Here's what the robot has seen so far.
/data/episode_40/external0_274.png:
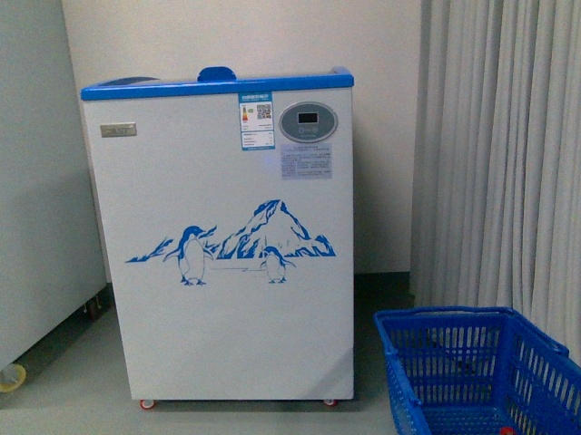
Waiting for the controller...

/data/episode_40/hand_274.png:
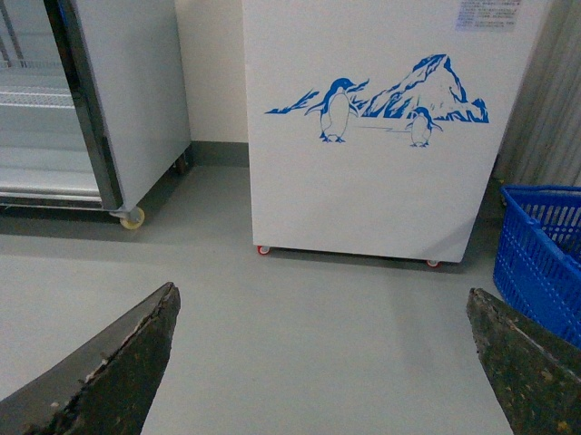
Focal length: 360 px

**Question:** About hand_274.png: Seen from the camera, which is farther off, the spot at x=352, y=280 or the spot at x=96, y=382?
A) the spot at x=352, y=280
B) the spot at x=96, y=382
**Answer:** A

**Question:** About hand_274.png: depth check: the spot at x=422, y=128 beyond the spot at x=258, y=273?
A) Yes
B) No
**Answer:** B

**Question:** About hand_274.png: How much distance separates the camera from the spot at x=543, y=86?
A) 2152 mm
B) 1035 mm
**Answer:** B

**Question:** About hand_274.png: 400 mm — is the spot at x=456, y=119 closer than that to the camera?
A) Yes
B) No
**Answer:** B

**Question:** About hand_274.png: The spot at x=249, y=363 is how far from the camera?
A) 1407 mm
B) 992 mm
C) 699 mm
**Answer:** C

